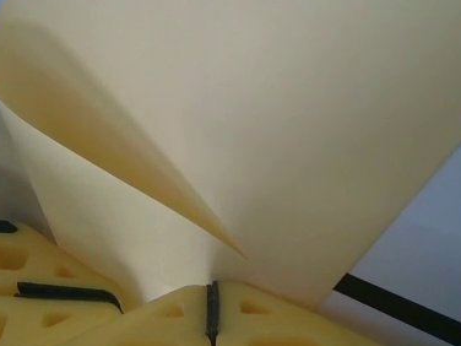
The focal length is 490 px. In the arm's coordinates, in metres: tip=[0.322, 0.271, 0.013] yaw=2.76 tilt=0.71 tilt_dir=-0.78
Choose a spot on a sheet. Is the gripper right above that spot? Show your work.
Sheet: at (302, 17)
Where the gripper would land: (224, 303)
Offset right in the image: about 0.017 m
Offset up in the image: about 0.054 m
Image right, in the arm's axes = (cos(yaw), sin(yaw)) = (cos(2.76), sin(2.76)) = (-0.928, 0.372)
Image up, in the arm's axes = (-sin(yaw), cos(yaw)) = (-0.372, -0.928)
Move = offset right * image right + offset up * image up = 0.017 * (-0.928, 0.372) + 0.054 * (-0.372, -0.928) = (-0.036, -0.044) m
Target = tip + move = (0.322, 0.271) + (-0.036, -0.044) = (0.286, 0.227) m
Length of the move = sqrt((-0.036)^2 + (-0.044)^2) = 0.057 m
Lined up (within 0.02 m)? 0.057 >= 0.02, so no
